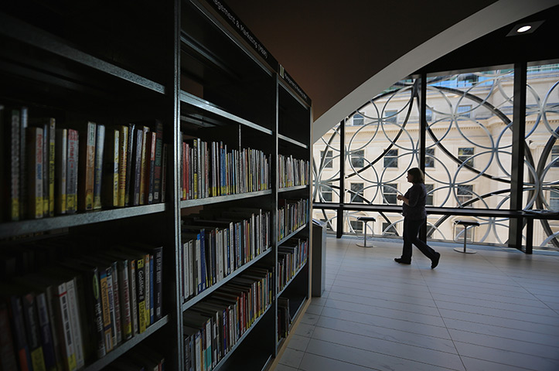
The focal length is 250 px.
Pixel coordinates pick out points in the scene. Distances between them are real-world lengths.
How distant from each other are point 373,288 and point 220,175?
10.4 feet

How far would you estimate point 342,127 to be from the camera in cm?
666

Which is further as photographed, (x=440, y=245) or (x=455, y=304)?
(x=440, y=245)

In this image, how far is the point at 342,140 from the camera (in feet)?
22.0

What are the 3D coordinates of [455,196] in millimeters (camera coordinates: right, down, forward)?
(4108, 262, 5914)

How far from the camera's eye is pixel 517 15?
10.8ft

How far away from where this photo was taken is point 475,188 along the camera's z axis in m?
5.84

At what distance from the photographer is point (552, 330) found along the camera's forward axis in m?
2.63

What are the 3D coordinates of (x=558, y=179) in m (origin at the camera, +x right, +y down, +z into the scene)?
(5.77, -0.12, 5.23)

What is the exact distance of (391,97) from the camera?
637 cm

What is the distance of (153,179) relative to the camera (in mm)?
969

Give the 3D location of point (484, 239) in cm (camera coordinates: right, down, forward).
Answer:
(472, 124, 582)

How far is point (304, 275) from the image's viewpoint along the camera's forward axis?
3164 mm

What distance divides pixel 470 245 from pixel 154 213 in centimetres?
701

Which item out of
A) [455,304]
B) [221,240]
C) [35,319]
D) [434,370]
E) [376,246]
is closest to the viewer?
[35,319]

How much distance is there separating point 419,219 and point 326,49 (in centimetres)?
325

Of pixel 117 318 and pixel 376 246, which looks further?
pixel 376 246

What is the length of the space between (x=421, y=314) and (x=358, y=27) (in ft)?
12.3

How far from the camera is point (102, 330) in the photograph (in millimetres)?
799

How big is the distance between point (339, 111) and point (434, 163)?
3.29m

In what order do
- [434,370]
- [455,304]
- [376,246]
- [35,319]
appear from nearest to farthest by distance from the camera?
[35,319]
[434,370]
[455,304]
[376,246]

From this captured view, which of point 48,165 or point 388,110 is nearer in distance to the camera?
point 48,165

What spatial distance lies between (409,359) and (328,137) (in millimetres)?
5475
